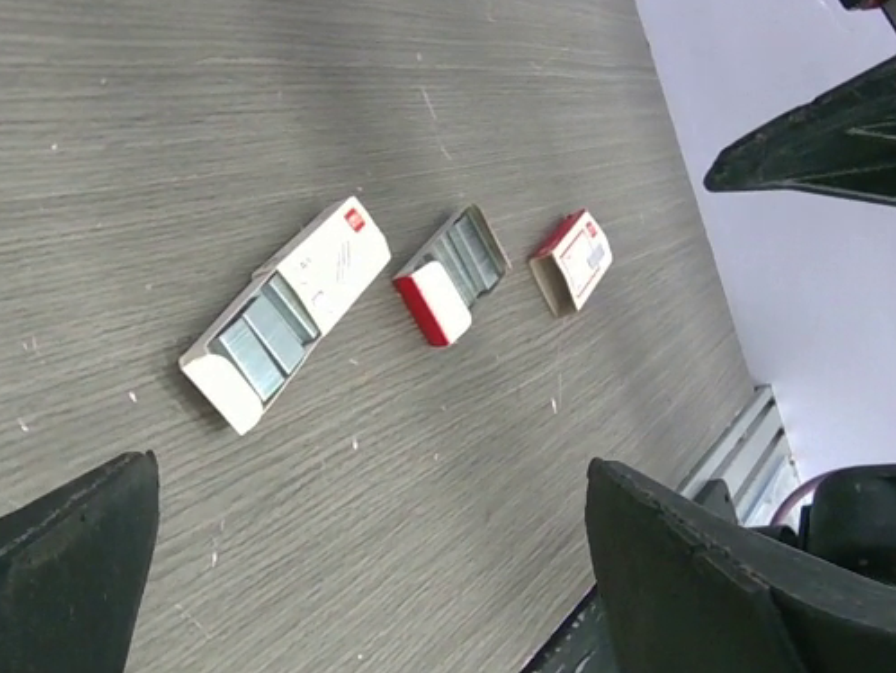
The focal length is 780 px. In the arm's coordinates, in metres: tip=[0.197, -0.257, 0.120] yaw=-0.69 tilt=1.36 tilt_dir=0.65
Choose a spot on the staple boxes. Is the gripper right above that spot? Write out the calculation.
Staple boxes: pixel (283, 314)
Where the gripper would land: (92, 544)
Offset right in the picture ~ 0.048 m
Offset up in the picture ~ 0.083 m
Picture right, in the arm's axes = (cos(yaw), sin(yaw)) = (cos(-0.69), sin(-0.69)) = (0.771, -0.637)
Picture up, in the arm's axes = (-sin(yaw), cos(yaw)) = (0.637, 0.771)
Move = offset right * picture right + offset up * picture up = 0.048 * (0.771, -0.637) + 0.083 * (0.637, 0.771) = (0.090, 0.033) m
New position = tip + move = (0.197, -0.257) + (0.090, 0.033) = (0.287, -0.224) m
Distance to move = sqrt(0.090**2 + 0.033**2) = 0.096 m
Lined up (within 0.02 m)? 0.096 >= 0.02, so no
